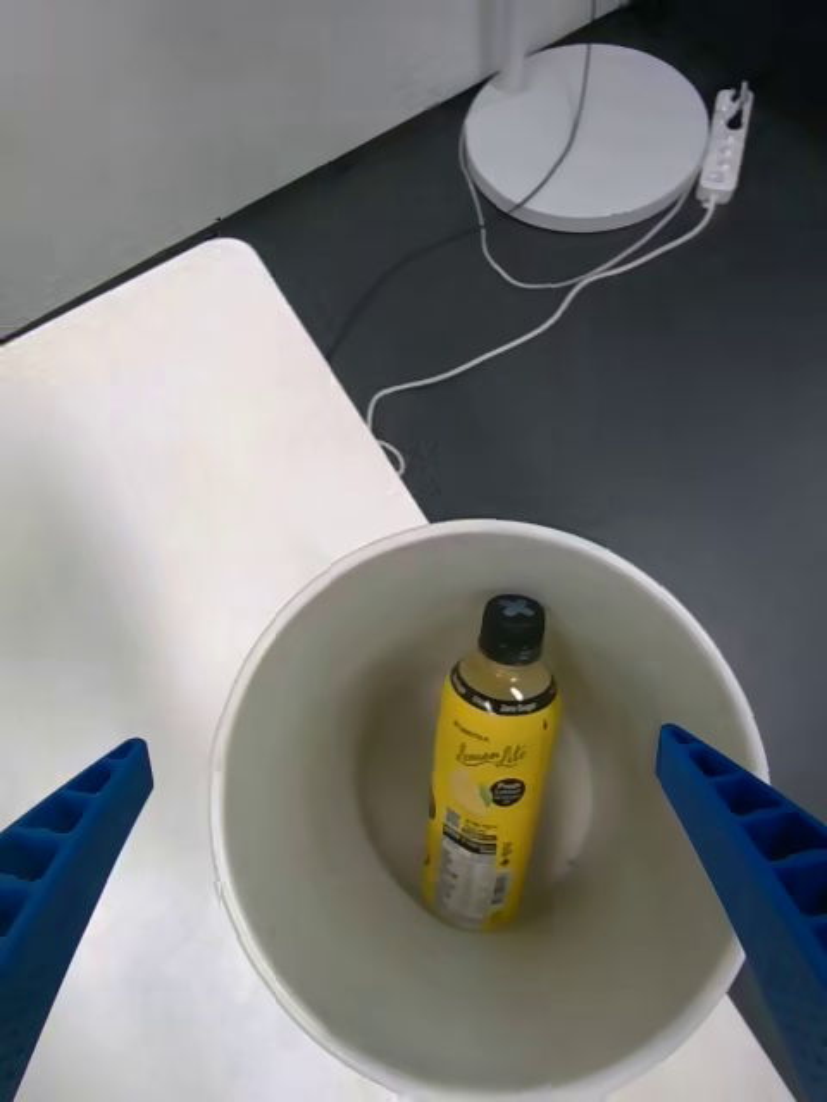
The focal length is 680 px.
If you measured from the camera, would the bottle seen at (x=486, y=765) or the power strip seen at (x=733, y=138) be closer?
the bottle
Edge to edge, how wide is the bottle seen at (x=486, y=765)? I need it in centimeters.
~5.9 cm
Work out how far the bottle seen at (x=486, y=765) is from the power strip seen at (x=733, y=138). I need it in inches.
~70.1 in
